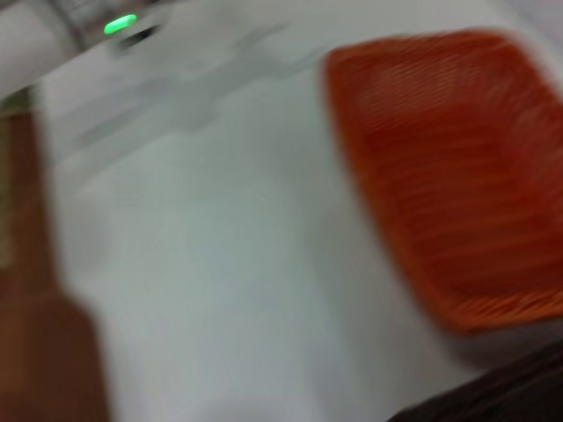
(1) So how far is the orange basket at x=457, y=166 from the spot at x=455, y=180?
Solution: 1.7 centimetres.
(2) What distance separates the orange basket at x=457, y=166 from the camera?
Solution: 51.7 centimetres.
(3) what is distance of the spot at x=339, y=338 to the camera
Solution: 40.9 centimetres.
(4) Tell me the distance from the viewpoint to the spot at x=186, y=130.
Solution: 55.4 centimetres.
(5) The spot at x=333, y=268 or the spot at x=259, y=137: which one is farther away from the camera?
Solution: The spot at x=259, y=137.
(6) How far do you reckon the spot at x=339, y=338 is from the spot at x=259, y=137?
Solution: 23.0 centimetres.
